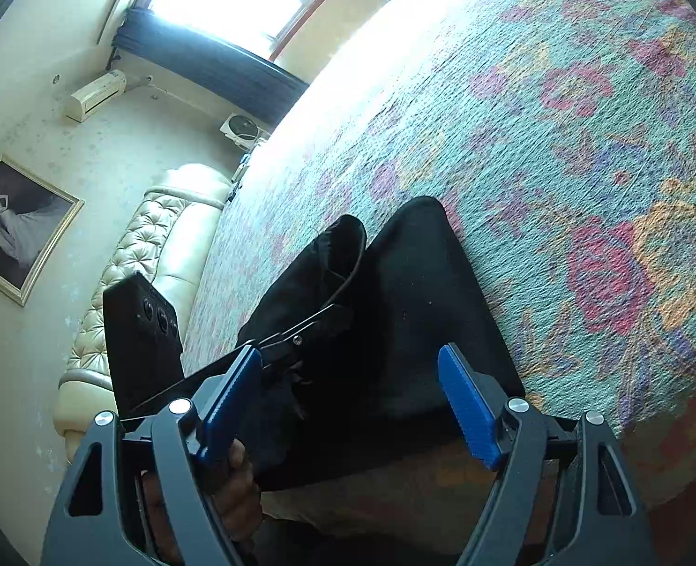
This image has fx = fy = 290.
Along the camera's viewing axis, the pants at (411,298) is 19 centimeters out.
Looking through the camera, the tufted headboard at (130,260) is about 132 centimeters away.
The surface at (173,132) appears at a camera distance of 221 centimeters.
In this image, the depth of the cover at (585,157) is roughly 13 centimeters.
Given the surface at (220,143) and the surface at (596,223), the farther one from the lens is the surface at (220,143).
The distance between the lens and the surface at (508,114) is 20 centimeters.
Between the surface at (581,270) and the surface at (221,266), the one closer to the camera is the surface at (581,270).
